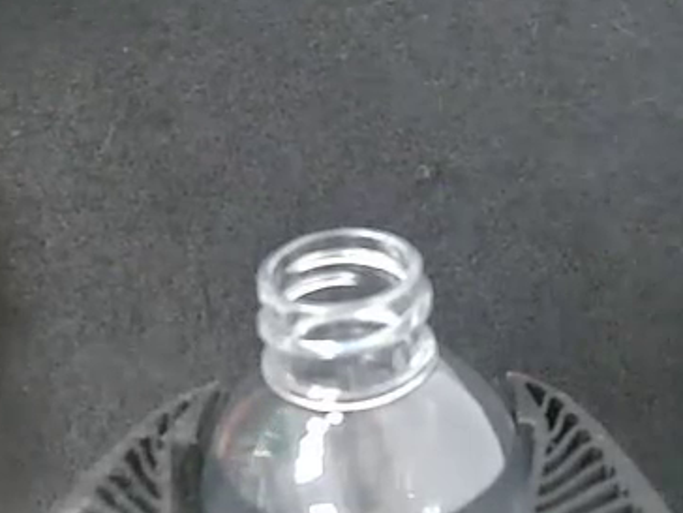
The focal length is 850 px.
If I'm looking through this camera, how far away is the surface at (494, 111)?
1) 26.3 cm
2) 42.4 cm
1
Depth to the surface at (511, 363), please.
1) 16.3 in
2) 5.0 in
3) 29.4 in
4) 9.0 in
4
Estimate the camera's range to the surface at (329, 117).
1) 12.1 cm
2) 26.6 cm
2
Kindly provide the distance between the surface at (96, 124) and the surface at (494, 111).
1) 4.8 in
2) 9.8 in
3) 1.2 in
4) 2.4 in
1
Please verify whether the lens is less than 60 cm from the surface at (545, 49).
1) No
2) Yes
2
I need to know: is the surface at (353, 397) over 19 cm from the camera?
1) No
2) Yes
1
